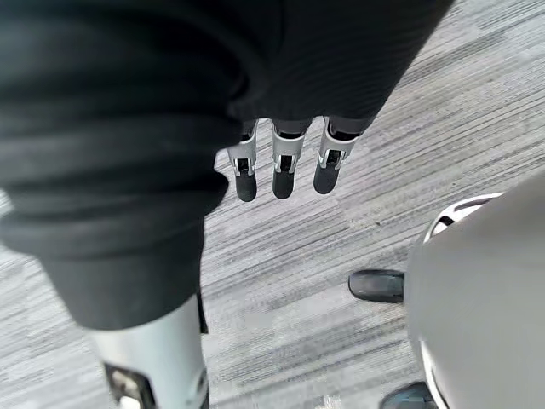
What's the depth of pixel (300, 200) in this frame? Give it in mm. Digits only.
635
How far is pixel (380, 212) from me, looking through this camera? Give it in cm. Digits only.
58.9
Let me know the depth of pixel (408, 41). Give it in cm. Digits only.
6.5
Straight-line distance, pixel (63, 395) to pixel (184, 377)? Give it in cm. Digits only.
86.8
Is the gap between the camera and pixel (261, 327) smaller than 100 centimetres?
yep
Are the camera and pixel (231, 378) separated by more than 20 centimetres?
yep
